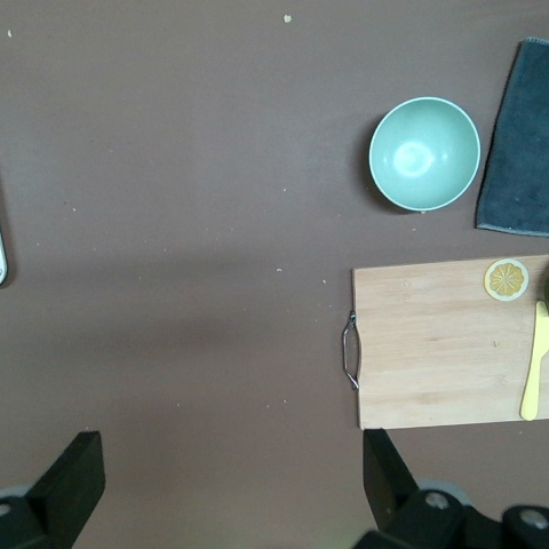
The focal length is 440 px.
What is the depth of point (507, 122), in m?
0.57
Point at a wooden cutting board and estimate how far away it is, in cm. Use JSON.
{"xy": [445, 349], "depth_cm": 61.3}
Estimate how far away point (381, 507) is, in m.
0.12
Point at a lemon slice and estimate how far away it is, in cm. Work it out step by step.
Pixel: (506, 277)
Opposite edges: (484, 280), (527, 280)
Size in the image = 527 - 484 = 43 px
Actual size ≈ 5.9 cm
Depth = focal length * actual size / size in the image = 440 * 5.9 / 43 = 60.4 cm
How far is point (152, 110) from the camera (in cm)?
57.8
